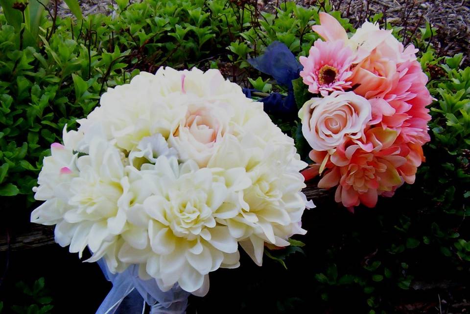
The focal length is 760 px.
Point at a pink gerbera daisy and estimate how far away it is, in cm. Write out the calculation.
Pixel: (327, 67)
Edges: (313, 93), (342, 40)
Size in pixels = sqrt((342 - 313)^2 + (93 - 40)^2) = 60 px
True size: about 6.8 cm
Distance = focal length * true size / size in pixels = 760 * 6.8 / 60 = 86.1 cm
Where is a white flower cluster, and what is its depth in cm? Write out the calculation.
Pixel: (174, 179)
Edges: (35, 189), (299, 173)
Size in pixels = sqrt((299 - 35)^2 + (189 - 173)^2) = 264 px
True size: about 23.6 cm
Distance = focal length * true size / size in pixels = 760 * 23.6 / 264 = 67.9 cm
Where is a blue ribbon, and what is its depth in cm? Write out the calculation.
Pixel: (281, 74)
Edges: (275, 41), (280, 116)
Size in pixels = sqrt((280 - 275)^2 + (116 - 41)^2) = 75 px
True size: about 9.2 cm
Distance = focal length * true size / size in pixels = 760 * 9.2 / 75 = 93.2 cm
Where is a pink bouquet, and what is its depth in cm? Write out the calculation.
Pixel: (363, 111)
Edges: (357, 30), (372, 205)
Size in pixels = sqrt((372 - 357)^2 + (205 - 30)^2) = 176 px
True size: about 19.9 cm
Distance = focal length * true size / size in pixels = 760 * 19.9 / 176 = 85.9 cm
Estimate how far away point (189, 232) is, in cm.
65.4
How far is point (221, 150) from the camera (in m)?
0.67
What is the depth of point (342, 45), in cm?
86.2
